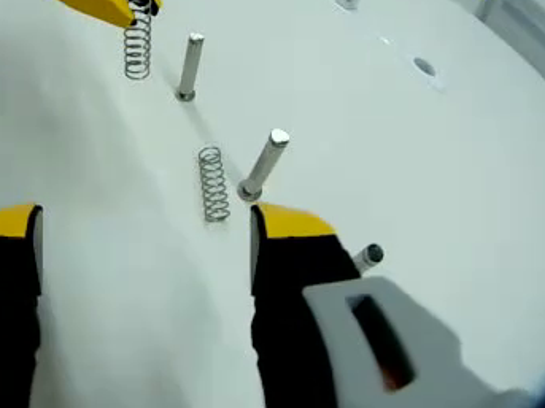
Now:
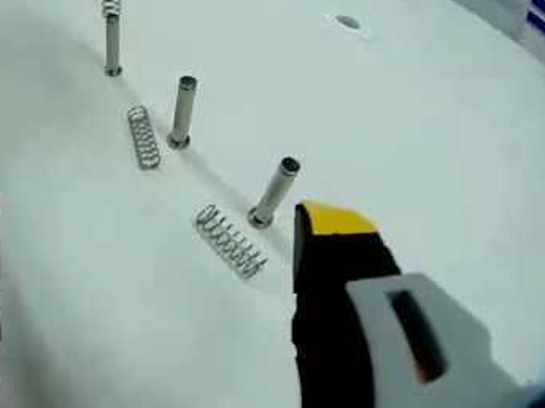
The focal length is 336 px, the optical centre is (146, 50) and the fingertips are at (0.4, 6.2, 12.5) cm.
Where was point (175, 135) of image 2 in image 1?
[248, 186]
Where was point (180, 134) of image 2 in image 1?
[253, 185]
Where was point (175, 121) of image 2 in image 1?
[253, 172]
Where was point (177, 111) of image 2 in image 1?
[258, 164]
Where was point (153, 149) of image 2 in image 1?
[220, 200]
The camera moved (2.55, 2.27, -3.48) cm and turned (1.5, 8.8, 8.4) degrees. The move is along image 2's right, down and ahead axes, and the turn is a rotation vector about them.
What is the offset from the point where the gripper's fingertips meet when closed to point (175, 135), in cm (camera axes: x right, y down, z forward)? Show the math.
Match in image 1: (248, 186)
Lens distortion: too large to triangulate
Depth by eye ≈ 23.5 cm
Right of the camera ≈ 2.1 cm
Down from the camera ≈ 6.1 cm
From the fingertips = (right, down, depth) − fingertips = (2.1, 6.1, 23.5) − (0.4, 6.2, 12.5) = (1.7, -0.1, 11.0) cm
Would closing now pinch that exact spot? no
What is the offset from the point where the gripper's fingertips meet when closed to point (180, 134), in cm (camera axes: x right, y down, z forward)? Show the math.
Match in image 1: (253, 185)
Lens distortion: too large to triangulate
Depth by eye ≈ 23.2 cm
Right of the camera = (x − centre x) × depth / focal length = (180 − 146) × 23.2 / 336 = 2.3 cm
Down from the camera = (y − centre y) × depth / focal length = (134 − 50) × 23.2 / 336 = 5.8 cm
From the fingertips = (right, down, depth) − fingertips = (2.3, 5.8, 23.2) − (0.4, 6.2, 12.5) = (1.9, -0.4, 10.7) cm
Would closing now pinch that exact spot? no
